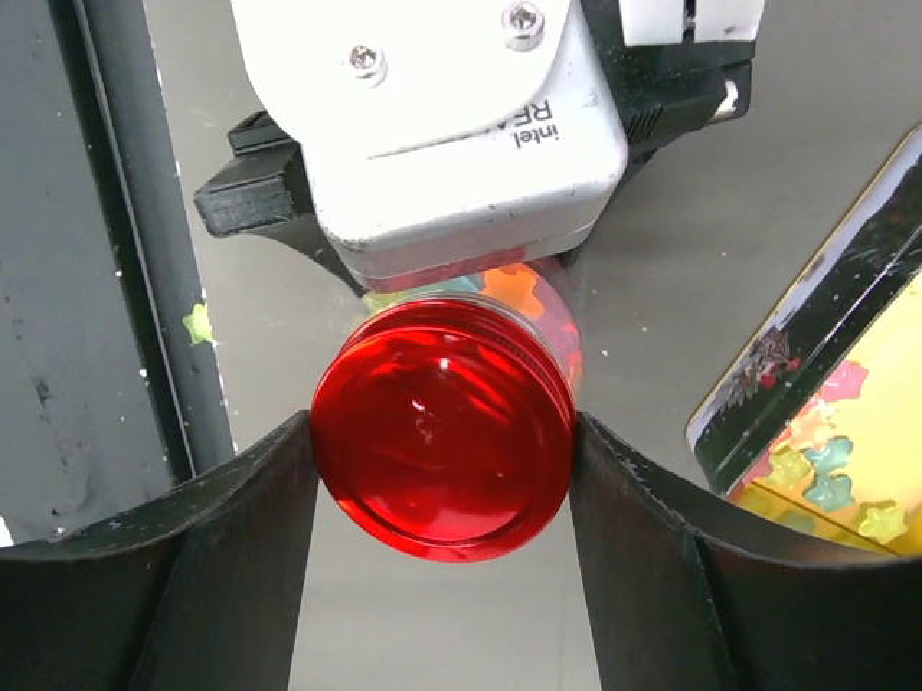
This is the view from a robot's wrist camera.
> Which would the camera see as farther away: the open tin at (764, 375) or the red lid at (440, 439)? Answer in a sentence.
Of the open tin at (764, 375) and the red lid at (440, 439), the more distant from the viewpoint is the open tin.
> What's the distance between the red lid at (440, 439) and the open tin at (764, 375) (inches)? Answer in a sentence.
The straight-line distance between the red lid at (440, 439) and the open tin at (764, 375) is 6.5 in.
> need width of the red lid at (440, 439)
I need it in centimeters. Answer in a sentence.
The physical width of the red lid at (440, 439) comes out to 6.1 cm.
